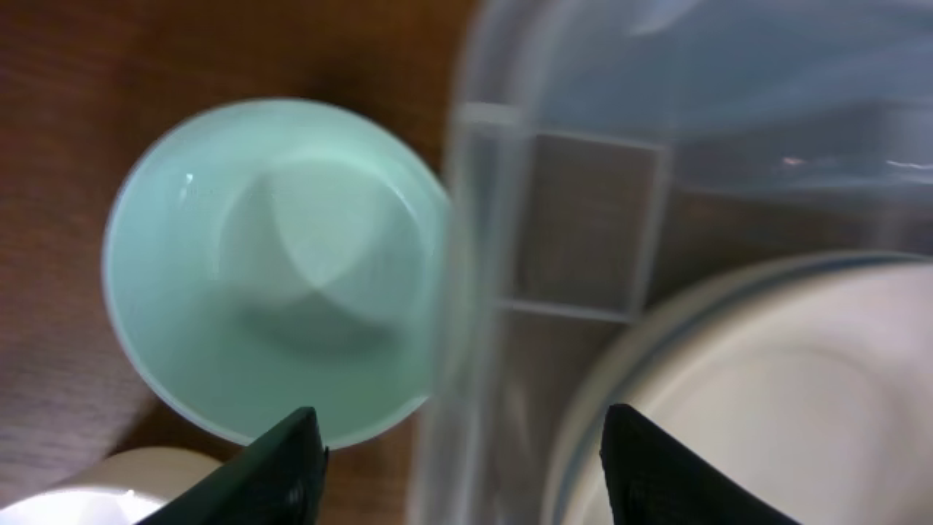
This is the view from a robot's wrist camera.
Input: Which way, and how far, should the hand shift sideways to be centered on the container near (691, 136) (cm)?
Output: right by 9.6 centimetres
Input: Which way, and how far, should the hand shift sideways to be centered on the teal bowl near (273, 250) (cm)?
Output: left by 8.4 centimetres
Input: How far ahead of your fingertips is the container near (691, 136), counting only the way the gripper faces (cm)?
Output: about 13.5 centimetres
